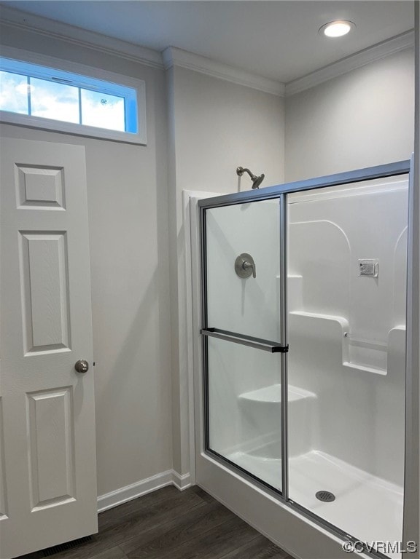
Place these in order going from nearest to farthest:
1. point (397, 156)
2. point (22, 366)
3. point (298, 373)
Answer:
point (22, 366) < point (397, 156) < point (298, 373)

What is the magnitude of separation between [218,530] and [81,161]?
6.92 feet

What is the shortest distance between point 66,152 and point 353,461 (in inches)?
98.9

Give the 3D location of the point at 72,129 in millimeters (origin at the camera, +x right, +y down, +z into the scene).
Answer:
(-752, -820, 2350)

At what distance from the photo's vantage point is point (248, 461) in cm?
252

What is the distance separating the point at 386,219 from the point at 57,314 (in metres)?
1.92

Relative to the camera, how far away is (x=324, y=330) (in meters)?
2.91

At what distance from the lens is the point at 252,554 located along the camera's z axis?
2162 mm

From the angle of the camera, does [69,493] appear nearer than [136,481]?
Yes

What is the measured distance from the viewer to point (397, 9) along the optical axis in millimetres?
2141

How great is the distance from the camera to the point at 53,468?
2.18m

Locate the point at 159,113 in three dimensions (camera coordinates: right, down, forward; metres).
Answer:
(-0.32, -1.04, 2.67)

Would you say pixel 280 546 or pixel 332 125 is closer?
pixel 280 546

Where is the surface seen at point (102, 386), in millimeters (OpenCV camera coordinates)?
(-633, 633, 2525)

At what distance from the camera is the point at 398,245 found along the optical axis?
2475mm

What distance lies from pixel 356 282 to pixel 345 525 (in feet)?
4.48

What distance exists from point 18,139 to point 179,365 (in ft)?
5.14

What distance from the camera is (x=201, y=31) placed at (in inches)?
92.3

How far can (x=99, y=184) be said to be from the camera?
2461 millimetres

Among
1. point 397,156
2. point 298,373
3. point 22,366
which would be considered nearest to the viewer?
point 22,366

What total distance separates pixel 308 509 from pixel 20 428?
1464mm

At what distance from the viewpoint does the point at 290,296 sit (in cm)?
314
